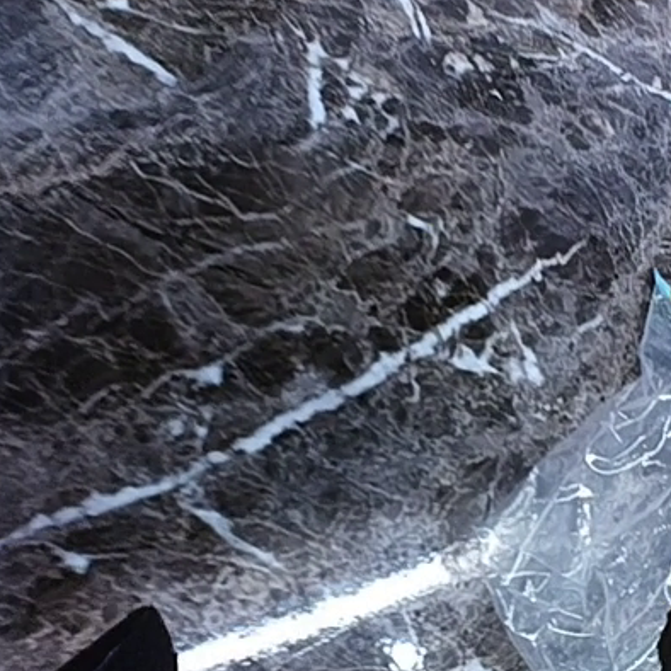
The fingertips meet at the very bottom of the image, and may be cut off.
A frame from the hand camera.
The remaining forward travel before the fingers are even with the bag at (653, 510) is 5 in.
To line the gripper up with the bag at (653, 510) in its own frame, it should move 4 in right and 3 in down.
